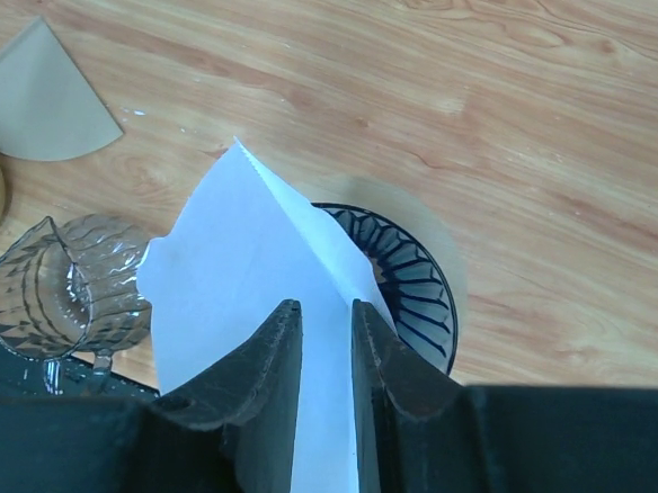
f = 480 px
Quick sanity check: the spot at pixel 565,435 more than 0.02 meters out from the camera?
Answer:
Yes.
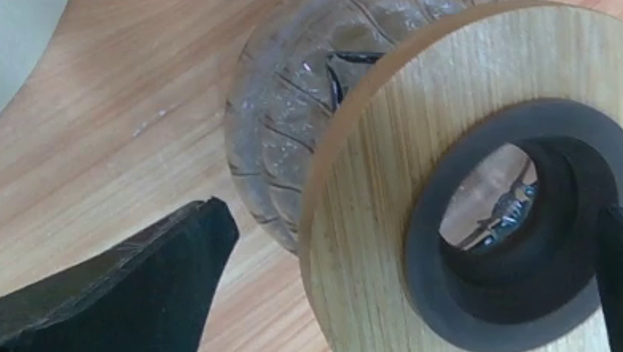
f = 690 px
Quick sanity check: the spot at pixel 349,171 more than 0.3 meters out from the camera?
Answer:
No.
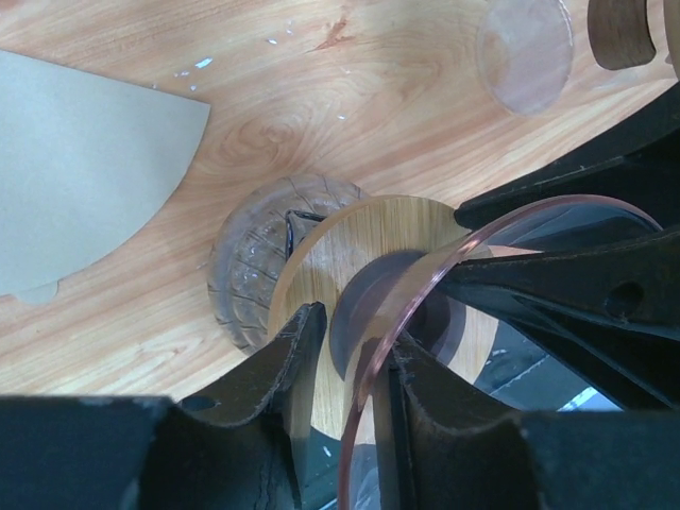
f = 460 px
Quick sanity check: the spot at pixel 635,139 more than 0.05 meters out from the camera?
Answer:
Yes.
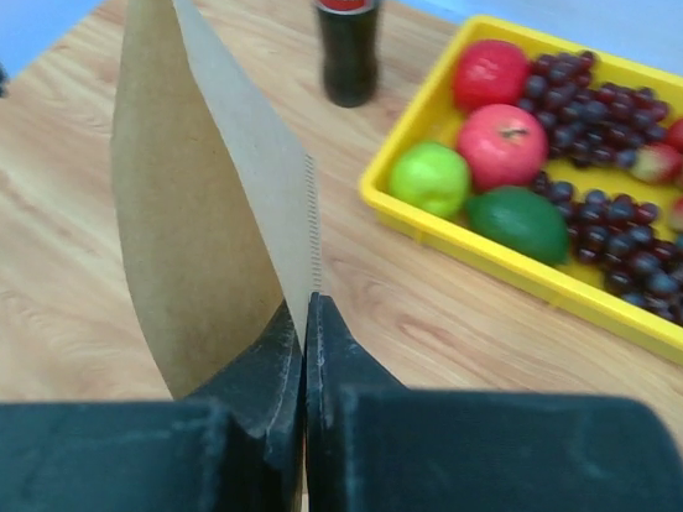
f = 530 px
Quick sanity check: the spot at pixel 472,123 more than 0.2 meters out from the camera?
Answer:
Yes.
